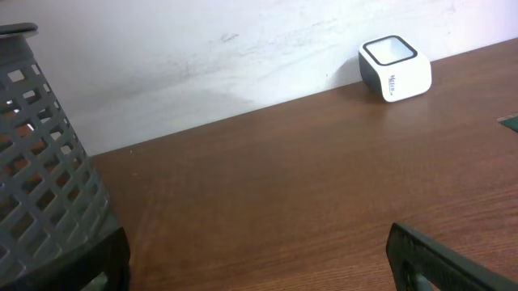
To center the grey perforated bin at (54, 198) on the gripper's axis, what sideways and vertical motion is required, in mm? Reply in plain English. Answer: The in-plane displacement from the gripper axis to the grey perforated bin at (54, 198) amounts to 233 millimetres left and 111 millimetres down.
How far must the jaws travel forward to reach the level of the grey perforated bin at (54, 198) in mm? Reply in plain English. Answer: Measured along the approach axis, the fingertips are short of the grey perforated bin by 168 millimetres.
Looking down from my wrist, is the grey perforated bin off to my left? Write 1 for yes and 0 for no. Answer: 1
